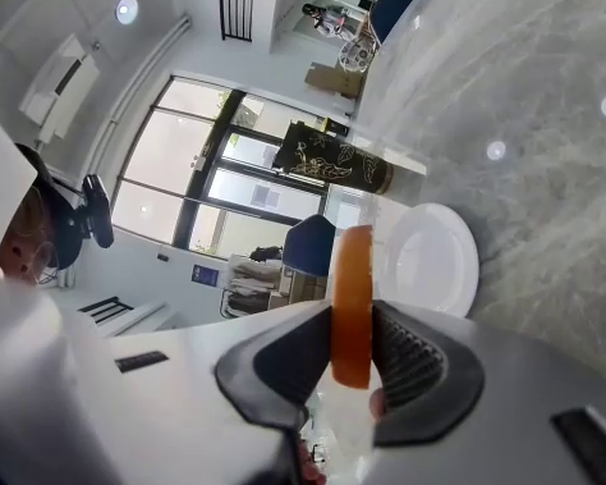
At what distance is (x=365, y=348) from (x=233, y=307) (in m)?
3.300

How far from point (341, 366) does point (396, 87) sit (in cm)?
48.8

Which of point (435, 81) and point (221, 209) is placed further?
point (221, 209)

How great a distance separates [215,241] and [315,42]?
16.904ft

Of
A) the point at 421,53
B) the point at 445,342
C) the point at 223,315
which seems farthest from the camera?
the point at 223,315

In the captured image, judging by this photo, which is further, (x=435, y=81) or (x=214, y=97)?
(x=214, y=97)

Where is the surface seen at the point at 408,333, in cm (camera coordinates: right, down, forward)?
(3.8, 3.7, 6.5)

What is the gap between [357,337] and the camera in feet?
0.310

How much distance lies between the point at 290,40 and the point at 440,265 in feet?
18.885

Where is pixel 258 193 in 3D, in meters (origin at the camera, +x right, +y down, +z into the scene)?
(-0.880, -0.923, 3.741)

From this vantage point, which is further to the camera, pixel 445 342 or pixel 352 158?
pixel 352 158

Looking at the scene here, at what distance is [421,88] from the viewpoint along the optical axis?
0.718ft

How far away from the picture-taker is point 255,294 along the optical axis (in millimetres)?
3041

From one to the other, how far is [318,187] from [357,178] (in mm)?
3756

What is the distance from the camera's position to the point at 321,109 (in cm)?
347.9

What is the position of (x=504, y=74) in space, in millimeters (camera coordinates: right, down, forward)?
(188, -160, 77)

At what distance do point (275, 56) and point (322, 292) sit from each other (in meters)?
4.902

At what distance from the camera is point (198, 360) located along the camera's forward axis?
0.180ft

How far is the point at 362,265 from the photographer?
0.314 feet

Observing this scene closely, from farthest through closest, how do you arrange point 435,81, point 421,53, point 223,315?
1. point 223,315
2. point 421,53
3. point 435,81

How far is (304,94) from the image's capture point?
341.4cm

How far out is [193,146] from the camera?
348.3 centimetres

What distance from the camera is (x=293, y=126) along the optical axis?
0.252 meters
